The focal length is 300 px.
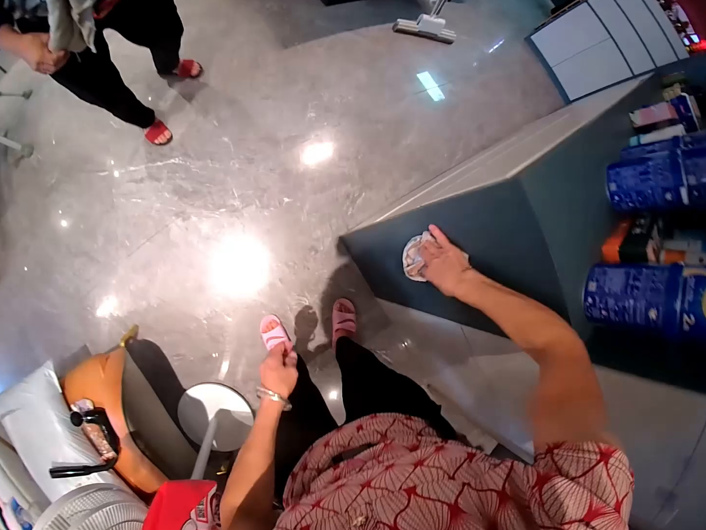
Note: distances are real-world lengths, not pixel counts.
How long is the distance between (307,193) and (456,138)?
76.7cm

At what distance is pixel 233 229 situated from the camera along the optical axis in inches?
42.47

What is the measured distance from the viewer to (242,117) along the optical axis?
3.515 feet

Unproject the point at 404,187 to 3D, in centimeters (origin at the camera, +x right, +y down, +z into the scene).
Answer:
(21.2, -32.2, 120.0)

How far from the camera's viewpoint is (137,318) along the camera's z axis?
3.144ft

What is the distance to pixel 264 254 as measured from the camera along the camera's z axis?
110.5 centimetres

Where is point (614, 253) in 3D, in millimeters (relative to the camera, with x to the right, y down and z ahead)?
(399, -20, 328)

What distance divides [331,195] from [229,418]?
3.201 feet

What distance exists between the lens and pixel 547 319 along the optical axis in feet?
1.096

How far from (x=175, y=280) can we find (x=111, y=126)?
2.614 feet

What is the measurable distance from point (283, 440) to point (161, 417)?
16.32 inches

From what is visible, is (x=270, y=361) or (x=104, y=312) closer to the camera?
(x=270, y=361)

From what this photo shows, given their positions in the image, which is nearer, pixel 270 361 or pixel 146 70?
pixel 270 361

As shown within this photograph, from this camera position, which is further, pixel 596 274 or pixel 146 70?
pixel 146 70

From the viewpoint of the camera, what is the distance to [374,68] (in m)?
1.152

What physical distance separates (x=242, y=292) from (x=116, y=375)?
22.94 inches

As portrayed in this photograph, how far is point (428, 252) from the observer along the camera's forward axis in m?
0.546

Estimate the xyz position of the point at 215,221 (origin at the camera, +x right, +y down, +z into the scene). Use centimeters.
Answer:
(-52.4, -16.6, 105.2)

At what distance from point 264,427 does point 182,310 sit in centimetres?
84.1

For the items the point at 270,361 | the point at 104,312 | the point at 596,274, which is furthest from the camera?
the point at 104,312

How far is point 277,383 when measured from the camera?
17.26 inches

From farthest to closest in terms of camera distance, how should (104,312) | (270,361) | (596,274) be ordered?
1. (104,312)
2. (270,361)
3. (596,274)

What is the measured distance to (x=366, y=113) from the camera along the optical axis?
46.56 inches
